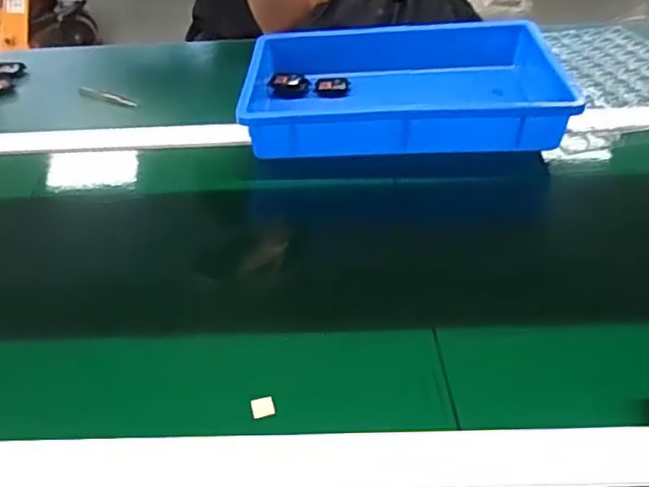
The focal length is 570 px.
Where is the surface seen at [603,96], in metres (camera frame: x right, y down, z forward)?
(0.361, -0.191, 0.769)

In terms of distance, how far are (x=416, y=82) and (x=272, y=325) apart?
0.618 m

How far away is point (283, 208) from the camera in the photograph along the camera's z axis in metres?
1.072

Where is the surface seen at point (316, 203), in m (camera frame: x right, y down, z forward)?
(-0.018, -0.075, 1.090)

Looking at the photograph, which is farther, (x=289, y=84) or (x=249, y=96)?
(x=289, y=84)

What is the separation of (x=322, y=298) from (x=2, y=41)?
6.684 ft

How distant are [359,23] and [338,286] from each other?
0.533 m

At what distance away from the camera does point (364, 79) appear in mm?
798

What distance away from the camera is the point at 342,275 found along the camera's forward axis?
1.152 meters

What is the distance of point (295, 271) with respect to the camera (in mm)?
1158

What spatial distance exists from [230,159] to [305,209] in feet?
0.826

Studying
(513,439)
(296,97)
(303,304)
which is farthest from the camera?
(303,304)

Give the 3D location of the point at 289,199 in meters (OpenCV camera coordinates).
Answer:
(-0.068, -0.081, 1.067)

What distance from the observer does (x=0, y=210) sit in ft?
4.216

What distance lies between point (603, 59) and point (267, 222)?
1.971ft

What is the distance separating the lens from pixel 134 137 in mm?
876

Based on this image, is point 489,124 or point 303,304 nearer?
point 489,124

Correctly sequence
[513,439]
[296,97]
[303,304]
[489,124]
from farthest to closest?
[303,304] > [296,97] > [489,124] > [513,439]

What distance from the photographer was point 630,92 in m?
0.775

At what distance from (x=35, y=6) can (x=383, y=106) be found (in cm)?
230.5

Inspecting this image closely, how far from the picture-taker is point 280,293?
3.900ft

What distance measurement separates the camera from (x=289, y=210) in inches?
42.50

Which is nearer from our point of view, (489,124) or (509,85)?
(489,124)
